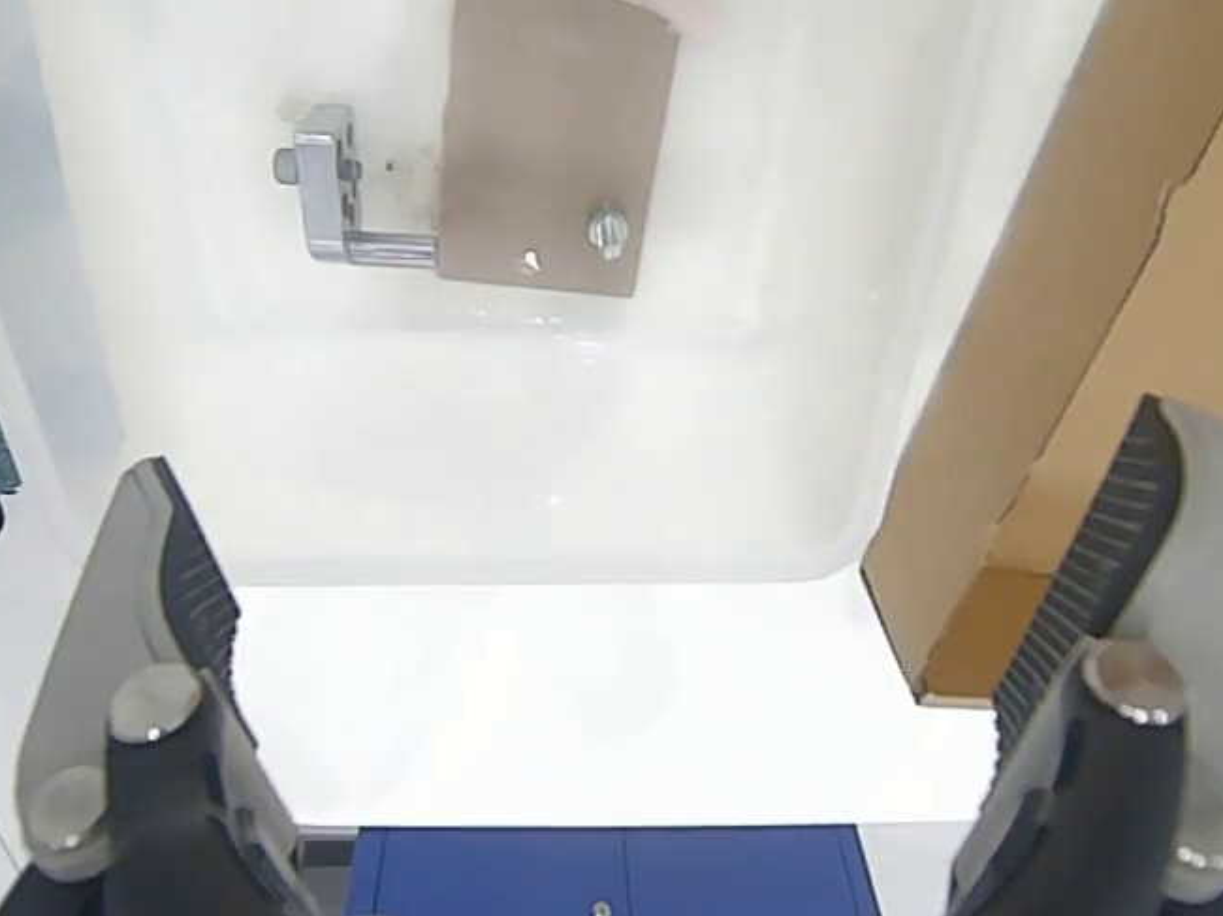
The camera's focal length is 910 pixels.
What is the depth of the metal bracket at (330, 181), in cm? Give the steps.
True size ≈ 4.5 cm
Edge pixels: (296, 130), (388, 268)
Size in pixels = √((388 − 296)² + (268 − 130)²) = 166 px
Depth = focal length × true size ÷ size in pixels = 910 × 4.5 ÷ 166 = 24.7 cm
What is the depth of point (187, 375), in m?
0.288
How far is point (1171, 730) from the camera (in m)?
0.076
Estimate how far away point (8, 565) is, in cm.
124.3
